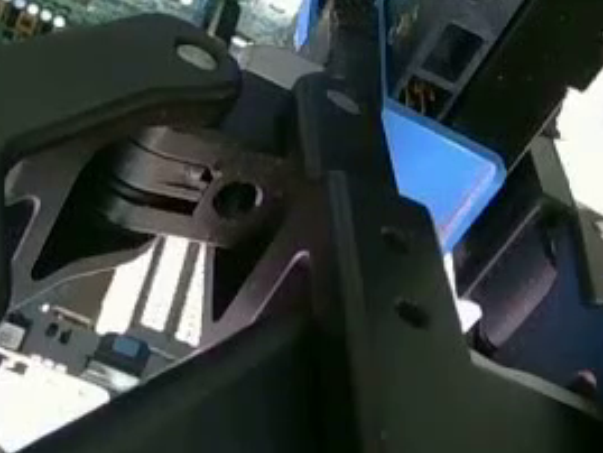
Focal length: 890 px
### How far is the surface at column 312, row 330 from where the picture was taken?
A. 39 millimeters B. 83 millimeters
B

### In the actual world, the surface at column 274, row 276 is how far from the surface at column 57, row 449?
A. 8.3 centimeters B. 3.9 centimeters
B

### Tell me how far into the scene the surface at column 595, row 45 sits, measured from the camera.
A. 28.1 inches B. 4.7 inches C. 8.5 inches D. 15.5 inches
B

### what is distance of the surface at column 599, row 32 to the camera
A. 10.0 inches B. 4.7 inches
B

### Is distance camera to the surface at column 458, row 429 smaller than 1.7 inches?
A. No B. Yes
A

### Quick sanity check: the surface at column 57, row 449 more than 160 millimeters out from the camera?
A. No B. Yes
A

